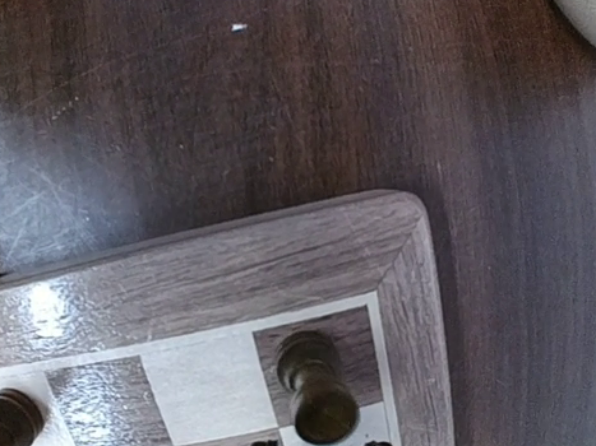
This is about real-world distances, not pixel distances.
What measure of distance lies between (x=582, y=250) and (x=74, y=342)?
0.588 ft

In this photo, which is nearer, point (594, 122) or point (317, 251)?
point (317, 251)

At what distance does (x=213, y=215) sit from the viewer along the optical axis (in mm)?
128

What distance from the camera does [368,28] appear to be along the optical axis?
0.418ft

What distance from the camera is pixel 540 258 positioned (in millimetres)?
143

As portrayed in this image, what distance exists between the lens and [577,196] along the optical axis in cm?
14.3

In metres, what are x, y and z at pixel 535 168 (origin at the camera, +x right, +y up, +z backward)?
(0.085, 0.020, -0.140)

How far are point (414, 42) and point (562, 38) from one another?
6.6 cm

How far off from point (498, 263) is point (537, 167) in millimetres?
38

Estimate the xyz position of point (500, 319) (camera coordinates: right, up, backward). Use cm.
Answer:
(7.4, -3.5, -14.4)

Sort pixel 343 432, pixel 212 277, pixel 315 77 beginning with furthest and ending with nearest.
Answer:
pixel 315 77, pixel 212 277, pixel 343 432

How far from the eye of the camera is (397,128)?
13.2 centimetres

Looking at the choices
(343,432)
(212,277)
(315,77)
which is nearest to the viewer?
(343,432)

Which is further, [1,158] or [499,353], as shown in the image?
[499,353]

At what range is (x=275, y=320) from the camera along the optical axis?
108mm

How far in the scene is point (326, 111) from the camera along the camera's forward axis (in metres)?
0.129

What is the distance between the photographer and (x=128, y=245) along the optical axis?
0.401ft

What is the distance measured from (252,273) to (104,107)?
6.9cm

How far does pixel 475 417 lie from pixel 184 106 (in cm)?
15.3

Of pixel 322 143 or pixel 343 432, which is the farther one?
pixel 322 143

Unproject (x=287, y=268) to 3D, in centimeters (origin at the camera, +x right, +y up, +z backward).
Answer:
(-0.3, -1.1, -10.7)

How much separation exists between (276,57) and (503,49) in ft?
0.264

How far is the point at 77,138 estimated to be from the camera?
12.0 centimetres
